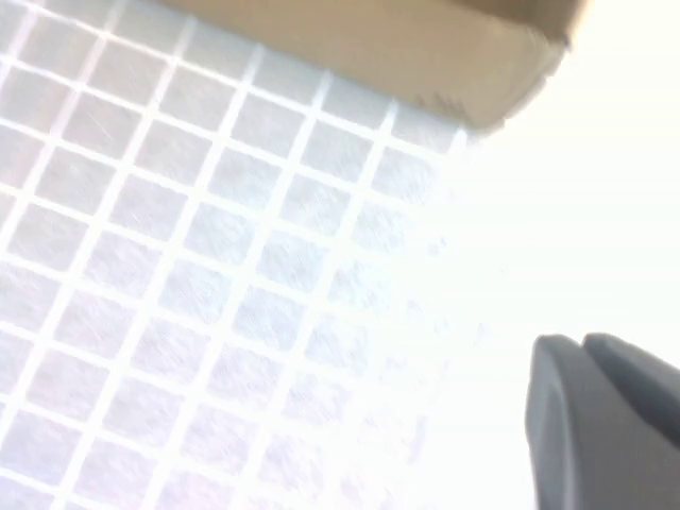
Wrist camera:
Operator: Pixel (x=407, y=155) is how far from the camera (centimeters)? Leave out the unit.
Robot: 41.7
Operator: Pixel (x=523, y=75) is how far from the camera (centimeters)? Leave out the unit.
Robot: 32.7
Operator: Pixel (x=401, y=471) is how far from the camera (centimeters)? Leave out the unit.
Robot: 38.3
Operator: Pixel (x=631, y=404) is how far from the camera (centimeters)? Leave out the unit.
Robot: 8.3
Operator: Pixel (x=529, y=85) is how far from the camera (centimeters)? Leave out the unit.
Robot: 33.6
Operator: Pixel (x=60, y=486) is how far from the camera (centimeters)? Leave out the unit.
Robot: 37.1
